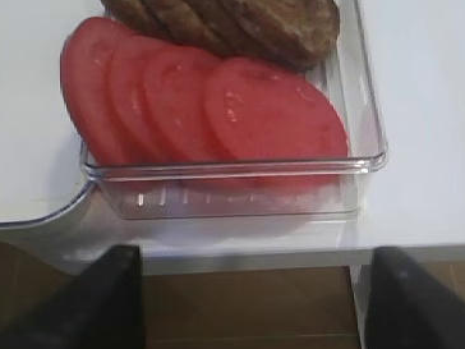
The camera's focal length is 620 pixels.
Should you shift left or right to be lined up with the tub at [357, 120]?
Should be right.
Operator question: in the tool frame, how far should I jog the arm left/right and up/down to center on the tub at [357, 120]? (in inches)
It's 2.2 inches to the right and 1.3 inches down.
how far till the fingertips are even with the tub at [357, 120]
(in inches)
8.4 inches or so.
